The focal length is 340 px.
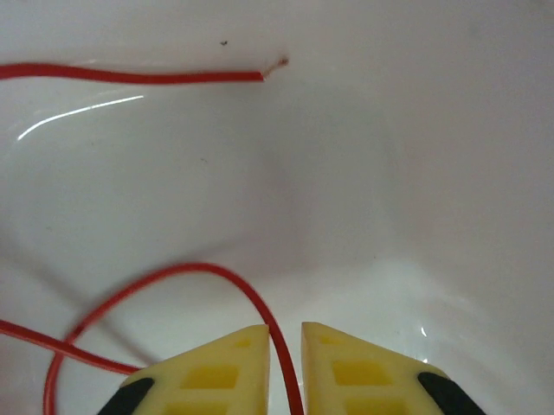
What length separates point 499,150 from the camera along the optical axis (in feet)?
0.393

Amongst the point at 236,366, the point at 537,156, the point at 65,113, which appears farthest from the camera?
the point at 537,156

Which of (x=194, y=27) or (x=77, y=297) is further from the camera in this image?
(x=77, y=297)

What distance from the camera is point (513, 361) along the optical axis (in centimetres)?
12.7

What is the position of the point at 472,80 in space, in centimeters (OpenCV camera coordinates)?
(6.8, -4.5, 11.7)

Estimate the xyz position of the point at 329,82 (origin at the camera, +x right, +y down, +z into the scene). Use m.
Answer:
(0.016, -0.039, 0.105)

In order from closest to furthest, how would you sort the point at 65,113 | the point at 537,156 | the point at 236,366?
the point at 236,366 < the point at 65,113 < the point at 537,156

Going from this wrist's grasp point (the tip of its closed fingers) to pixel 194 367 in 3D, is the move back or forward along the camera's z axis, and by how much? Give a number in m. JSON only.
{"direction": "back", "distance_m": 0.022}

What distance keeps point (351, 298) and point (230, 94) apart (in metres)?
0.079

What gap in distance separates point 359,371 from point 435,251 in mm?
61

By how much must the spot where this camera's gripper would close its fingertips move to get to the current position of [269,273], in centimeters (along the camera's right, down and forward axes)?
(-0.5, -1.5, 2.0)

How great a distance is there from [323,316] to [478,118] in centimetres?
8.8

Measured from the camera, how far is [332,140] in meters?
0.110

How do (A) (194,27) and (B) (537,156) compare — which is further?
(B) (537,156)

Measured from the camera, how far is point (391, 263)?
116 millimetres

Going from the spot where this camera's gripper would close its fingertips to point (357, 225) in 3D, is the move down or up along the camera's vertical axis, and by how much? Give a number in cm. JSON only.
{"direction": "up", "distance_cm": 3.1}

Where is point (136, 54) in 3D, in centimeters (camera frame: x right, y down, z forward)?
(-3.9, -4.1, 9.0)

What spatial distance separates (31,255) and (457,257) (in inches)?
5.59

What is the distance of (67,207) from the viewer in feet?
0.344

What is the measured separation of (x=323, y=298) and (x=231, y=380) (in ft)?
0.167

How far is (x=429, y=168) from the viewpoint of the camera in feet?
0.381

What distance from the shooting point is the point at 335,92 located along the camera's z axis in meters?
0.106

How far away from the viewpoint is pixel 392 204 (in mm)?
113

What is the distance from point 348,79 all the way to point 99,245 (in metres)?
0.094

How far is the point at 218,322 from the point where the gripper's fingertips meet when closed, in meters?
0.030

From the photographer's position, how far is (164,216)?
0.108 m

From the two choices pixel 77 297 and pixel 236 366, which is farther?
pixel 77 297
